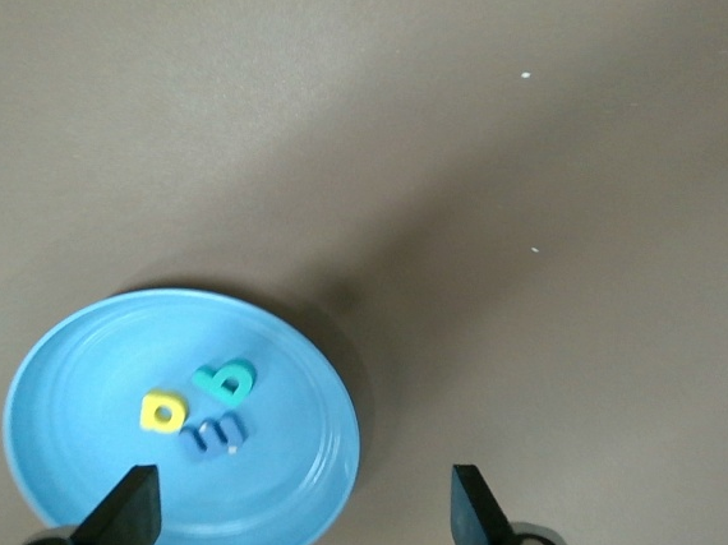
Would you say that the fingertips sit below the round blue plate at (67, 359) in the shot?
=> yes
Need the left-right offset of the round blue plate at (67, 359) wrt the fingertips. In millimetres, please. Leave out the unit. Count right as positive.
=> -138
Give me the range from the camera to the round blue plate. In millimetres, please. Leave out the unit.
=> 268
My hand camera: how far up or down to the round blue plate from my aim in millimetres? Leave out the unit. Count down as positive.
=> -15
